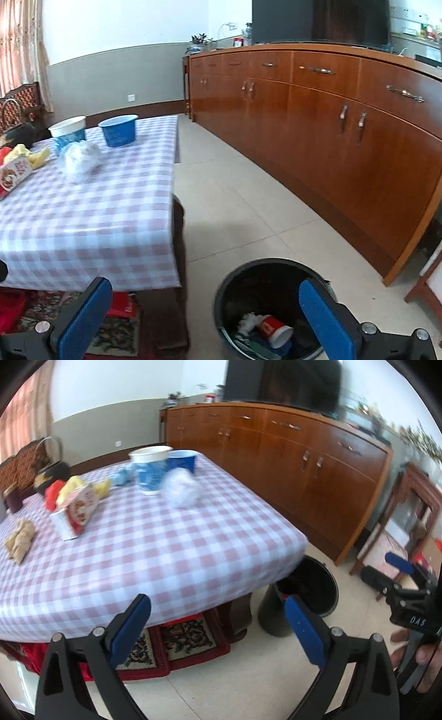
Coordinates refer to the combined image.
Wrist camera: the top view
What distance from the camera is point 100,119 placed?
246.0 cm

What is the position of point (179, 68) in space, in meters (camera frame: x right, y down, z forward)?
(-0.500, -1.439, 2.568)

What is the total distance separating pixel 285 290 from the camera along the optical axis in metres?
0.466

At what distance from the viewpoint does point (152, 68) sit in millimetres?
2446

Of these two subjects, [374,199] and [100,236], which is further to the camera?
[374,199]

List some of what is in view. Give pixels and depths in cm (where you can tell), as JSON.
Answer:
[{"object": "bin", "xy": [232, 353]}, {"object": "red-and-white cup", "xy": [274, 330], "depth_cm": 45.0}]

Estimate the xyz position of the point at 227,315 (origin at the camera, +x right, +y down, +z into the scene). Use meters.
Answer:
(0.019, 0.301, 0.433)

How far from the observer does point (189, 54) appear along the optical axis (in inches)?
97.32

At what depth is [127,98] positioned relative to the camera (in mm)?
2503

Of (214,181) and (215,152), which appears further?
(215,152)

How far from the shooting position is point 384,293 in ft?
1.908

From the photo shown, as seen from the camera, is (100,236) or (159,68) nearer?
(100,236)

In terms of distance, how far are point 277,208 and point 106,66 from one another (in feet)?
8.269

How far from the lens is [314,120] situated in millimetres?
903

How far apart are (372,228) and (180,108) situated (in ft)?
8.671

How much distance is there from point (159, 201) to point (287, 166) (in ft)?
3.275

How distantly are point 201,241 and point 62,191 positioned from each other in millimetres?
617

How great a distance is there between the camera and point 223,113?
67.91 inches
